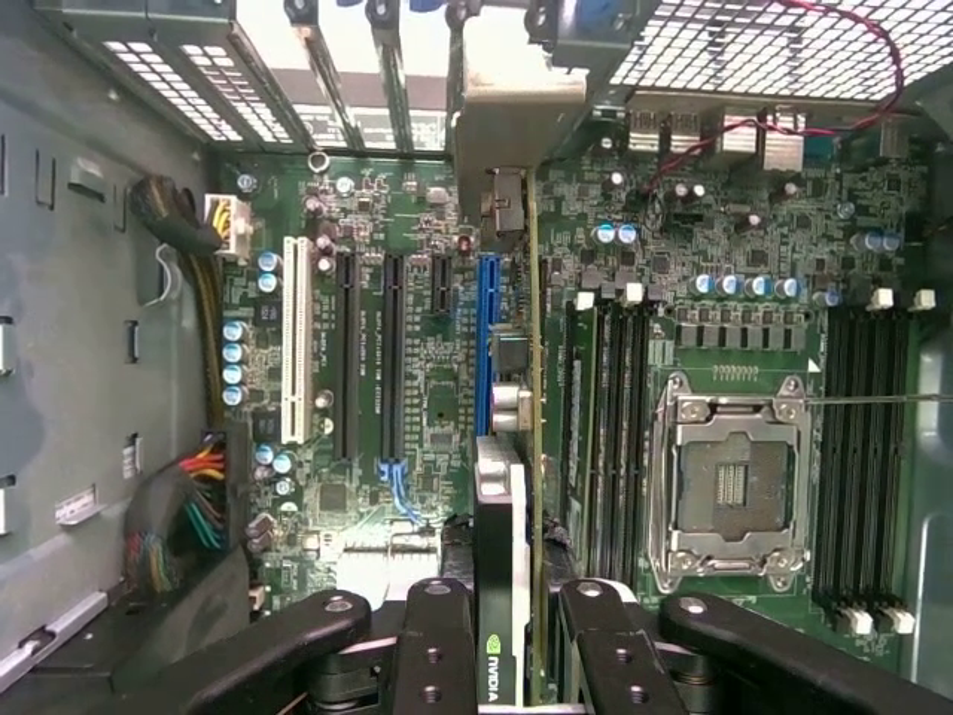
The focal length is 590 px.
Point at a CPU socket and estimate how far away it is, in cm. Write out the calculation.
Location: (730, 469)
Opposite edges: (727, 575), (731, 395)
Size in the image = √((731 - 727)² + (575 - 395)²) = 180 px
Actual size ≈ 8.4 cm
Depth = focal length · actual size / size in the image = 590 · 8.4 / 180 = 27.5 cm
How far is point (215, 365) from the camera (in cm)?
25.1
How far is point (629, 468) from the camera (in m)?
0.267
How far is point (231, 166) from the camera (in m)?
0.251
